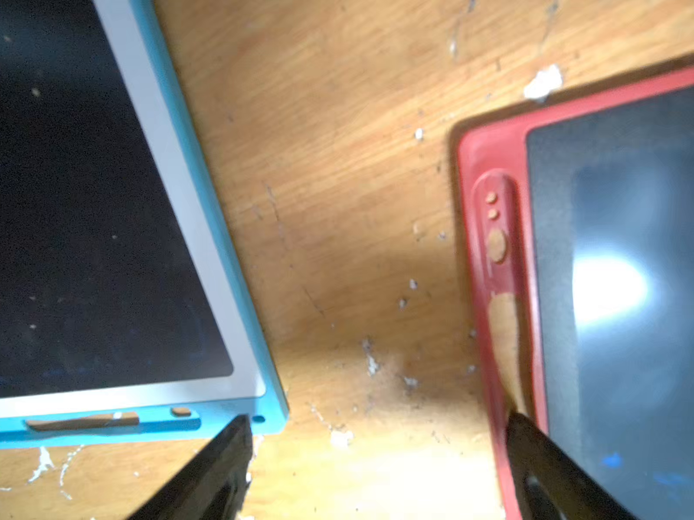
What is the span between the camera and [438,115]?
65 millimetres

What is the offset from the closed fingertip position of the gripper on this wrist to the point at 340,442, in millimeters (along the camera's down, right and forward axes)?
(9, -10, 8)

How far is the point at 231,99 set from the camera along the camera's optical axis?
7.3cm

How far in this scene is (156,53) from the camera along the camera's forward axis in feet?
0.235

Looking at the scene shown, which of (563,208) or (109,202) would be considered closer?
(563,208)

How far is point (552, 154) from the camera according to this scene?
0.061 metres

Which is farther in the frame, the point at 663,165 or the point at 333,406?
the point at 333,406

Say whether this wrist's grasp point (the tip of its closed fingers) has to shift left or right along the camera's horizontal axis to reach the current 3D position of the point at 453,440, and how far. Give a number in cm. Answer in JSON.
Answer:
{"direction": "right", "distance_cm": 2.7}

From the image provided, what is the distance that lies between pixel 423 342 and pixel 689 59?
81 millimetres

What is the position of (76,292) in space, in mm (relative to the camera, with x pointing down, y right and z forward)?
(10, -86, 101)

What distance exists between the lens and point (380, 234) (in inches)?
3.00

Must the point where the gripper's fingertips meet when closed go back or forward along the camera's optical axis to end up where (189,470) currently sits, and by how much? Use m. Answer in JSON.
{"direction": "back", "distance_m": 0.022}

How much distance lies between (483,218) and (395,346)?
4.2cm

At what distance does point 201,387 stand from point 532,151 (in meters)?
0.117

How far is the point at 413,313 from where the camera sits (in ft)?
0.267

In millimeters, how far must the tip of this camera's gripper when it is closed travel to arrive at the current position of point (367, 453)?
15

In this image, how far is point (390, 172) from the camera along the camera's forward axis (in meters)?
0.071

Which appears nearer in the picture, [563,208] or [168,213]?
[563,208]

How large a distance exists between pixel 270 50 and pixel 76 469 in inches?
7.20

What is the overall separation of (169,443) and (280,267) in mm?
93

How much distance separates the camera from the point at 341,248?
3.13 inches

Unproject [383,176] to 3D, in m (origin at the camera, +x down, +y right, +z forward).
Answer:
(-0.019, 0.009, 0.072)

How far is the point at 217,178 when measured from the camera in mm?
81

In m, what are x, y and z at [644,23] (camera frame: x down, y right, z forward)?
(-0.044, 0.058, 0.053)
